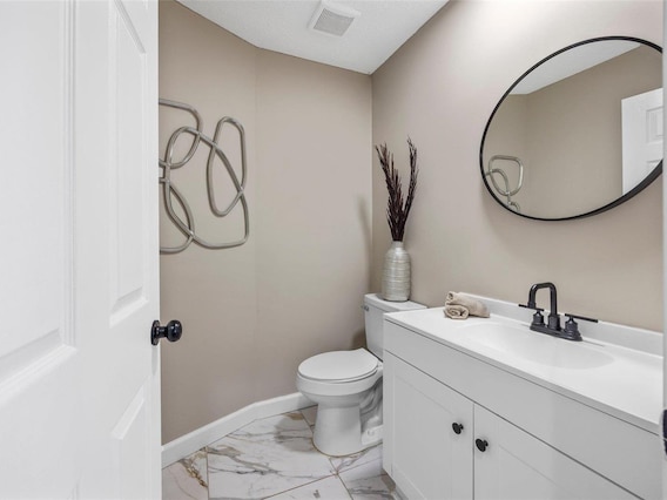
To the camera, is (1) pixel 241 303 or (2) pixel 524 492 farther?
(1) pixel 241 303

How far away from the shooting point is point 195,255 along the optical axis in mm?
1743

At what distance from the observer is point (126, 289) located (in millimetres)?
598

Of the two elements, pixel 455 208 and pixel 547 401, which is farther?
pixel 455 208

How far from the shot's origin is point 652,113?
1.05 metres

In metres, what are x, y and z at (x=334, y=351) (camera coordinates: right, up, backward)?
(0.00, -0.71, -2.25)

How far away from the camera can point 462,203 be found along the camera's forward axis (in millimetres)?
1692

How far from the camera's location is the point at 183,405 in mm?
1692

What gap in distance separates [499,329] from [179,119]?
72.2 inches

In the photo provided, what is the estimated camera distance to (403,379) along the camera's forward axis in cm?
139

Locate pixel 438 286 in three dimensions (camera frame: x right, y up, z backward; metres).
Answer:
(0.59, -0.21, -1.84)

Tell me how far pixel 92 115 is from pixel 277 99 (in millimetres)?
1891

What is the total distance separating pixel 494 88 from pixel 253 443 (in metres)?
2.27

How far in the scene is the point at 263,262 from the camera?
82.8 inches

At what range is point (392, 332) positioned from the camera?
4.74 ft

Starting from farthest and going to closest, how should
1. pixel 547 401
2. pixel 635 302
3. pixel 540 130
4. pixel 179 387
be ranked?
pixel 179 387
pixel 540 130
pixel 635 302
pixel 547 401

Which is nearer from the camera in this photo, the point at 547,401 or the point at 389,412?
the point at 547,401

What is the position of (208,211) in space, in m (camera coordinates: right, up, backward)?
(-0.72, 0.22, -1.80)

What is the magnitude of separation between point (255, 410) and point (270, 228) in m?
1.20

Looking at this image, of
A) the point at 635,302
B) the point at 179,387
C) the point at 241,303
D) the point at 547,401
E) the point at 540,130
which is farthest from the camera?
the point at 241,303

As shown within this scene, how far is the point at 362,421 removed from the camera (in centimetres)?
194

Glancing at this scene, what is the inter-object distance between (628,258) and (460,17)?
140 centimetres

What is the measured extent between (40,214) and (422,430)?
1.39 m
